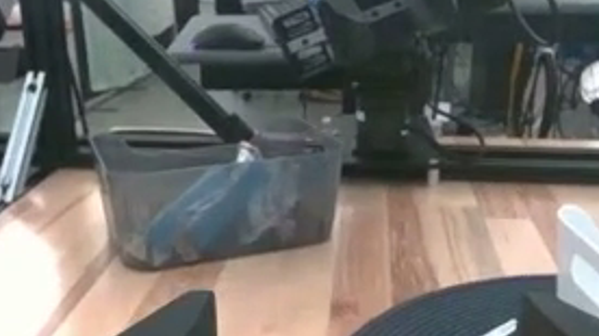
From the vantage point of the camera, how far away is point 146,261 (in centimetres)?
54.5

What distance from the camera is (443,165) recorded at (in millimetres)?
754

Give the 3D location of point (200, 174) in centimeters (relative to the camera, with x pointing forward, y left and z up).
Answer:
(54.7, 7.6, -0.6)

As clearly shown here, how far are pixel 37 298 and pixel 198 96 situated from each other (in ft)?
1.042

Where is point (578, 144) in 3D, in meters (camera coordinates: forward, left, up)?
(0.835, -0.330, 0.027)

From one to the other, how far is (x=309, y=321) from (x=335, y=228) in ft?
0.539

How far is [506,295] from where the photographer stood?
50.8 cm

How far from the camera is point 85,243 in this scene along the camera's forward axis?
0.600m

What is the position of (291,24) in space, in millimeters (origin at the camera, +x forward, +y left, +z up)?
(604, 7, 120)

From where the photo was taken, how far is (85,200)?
2.287 ft

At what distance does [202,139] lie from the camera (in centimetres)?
82.6

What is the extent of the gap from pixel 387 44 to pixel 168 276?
257 mm

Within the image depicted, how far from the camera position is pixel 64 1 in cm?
74.6

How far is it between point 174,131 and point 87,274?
0.372 m

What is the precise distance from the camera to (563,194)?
0.713m

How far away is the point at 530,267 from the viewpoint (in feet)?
1.815

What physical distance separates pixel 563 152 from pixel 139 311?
1.707 feet
